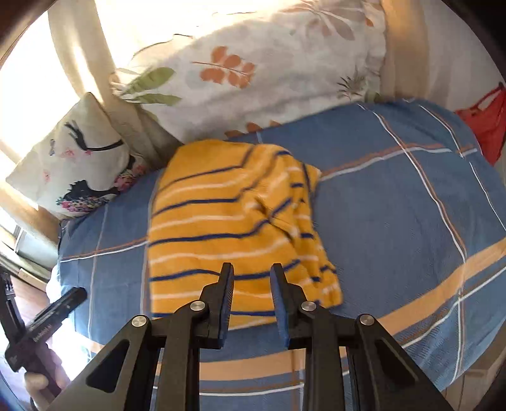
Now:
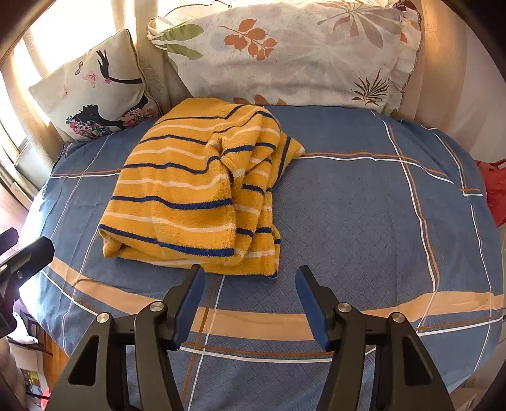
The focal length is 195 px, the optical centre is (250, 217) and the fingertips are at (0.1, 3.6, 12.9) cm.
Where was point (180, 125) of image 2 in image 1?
[196, 186]
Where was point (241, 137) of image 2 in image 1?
[278, 190]
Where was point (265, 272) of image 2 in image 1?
[335, 303]
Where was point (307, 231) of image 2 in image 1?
[352, 256]
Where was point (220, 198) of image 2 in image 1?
[287, 262]
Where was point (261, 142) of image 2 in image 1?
[290, 186]
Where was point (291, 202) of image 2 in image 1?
[330, 230]
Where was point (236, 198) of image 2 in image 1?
[297, 252]
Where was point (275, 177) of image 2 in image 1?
[310, 212]
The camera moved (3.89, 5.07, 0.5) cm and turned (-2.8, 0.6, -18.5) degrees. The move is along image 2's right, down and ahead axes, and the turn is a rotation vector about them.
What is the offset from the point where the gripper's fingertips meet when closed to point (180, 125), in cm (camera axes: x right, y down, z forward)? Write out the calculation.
Same point in image 1: (196, 186)
Lens distortion: too large to triangulate
Depth by eye ≈ 21.6 cm
Right of the camera ≈ -8.8 cm
Down from the camera ≈ -11.6 cm
From the fingertips = (right, down, depth) - fingertips = (-8.8, -11.6, 21.6) - (0.1, 3.6, 12.9) = (-8.9, -15.2, 8.7) cm
Would closing now pinch that exact spot? no
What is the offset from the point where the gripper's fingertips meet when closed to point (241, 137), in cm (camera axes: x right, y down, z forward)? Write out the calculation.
Same point in image 1: (278, 190)
Lens distortion: too large to triangulate
Depth by eye ≈ 17.0 cm
Right of the camera ≈ -0.8 cm
Down from the camera ≈ -7.5 cm
From the fingertips = (right, down, depth) - fingertips = (-0.8, -7.5, 17.0) - (0.1, 3.6, 12.9) = (-0.9, -11.1, 4.1) cm
Would closing now pinch that exact spot? no
